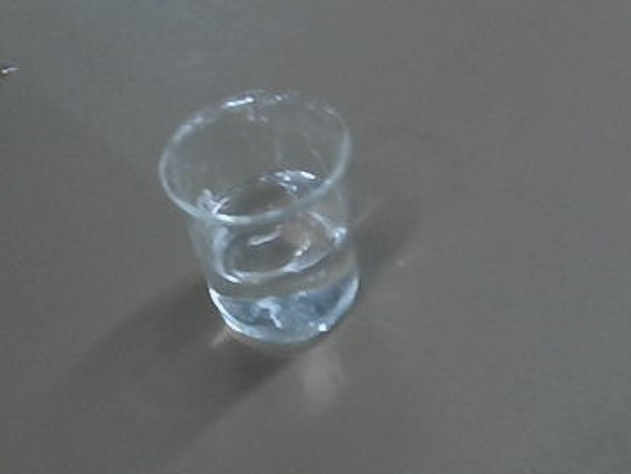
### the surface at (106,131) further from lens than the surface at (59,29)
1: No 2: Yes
1

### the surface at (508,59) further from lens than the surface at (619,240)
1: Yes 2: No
1

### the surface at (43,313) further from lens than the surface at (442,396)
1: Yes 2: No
1

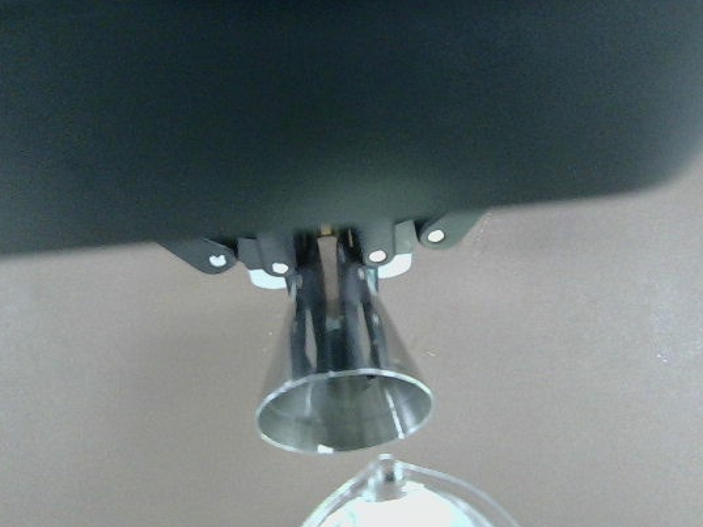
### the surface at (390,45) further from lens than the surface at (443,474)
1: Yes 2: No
2

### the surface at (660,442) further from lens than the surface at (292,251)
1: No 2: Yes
2

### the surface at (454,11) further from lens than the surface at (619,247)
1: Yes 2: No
2

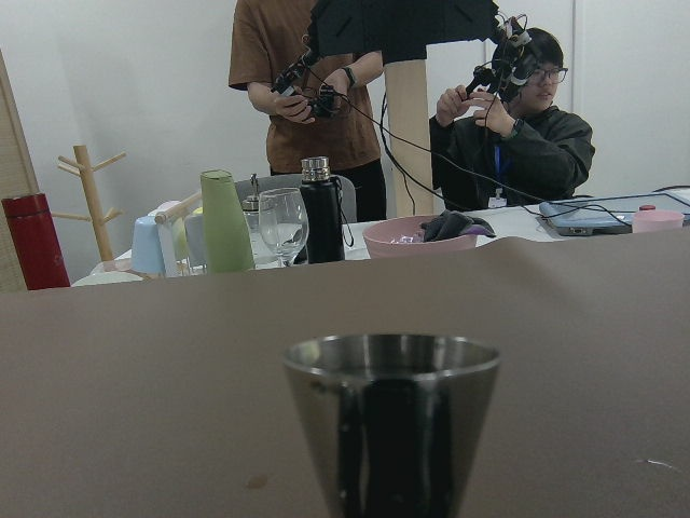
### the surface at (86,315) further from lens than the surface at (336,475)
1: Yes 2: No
1

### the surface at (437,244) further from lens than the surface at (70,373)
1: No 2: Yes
2

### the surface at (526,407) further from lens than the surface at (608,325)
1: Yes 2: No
2

